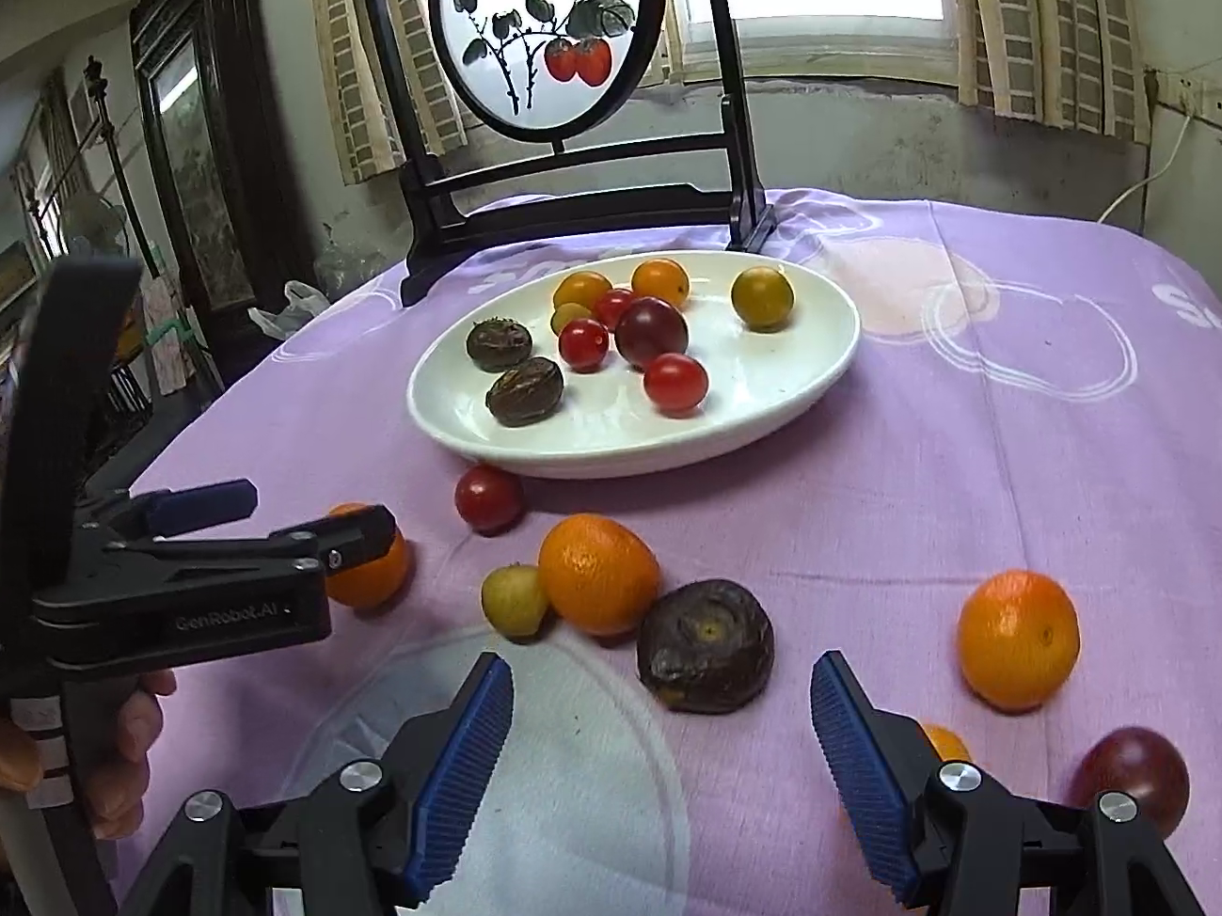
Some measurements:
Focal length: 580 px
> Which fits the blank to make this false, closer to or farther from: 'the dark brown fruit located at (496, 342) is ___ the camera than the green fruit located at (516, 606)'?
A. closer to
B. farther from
A.
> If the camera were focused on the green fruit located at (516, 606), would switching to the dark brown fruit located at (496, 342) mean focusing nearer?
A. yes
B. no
B.
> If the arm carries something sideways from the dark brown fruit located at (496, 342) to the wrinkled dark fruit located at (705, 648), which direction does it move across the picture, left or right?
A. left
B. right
B.
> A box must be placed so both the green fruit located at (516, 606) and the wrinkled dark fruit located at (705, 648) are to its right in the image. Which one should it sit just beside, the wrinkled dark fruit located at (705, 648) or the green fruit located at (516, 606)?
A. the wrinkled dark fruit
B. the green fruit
B.
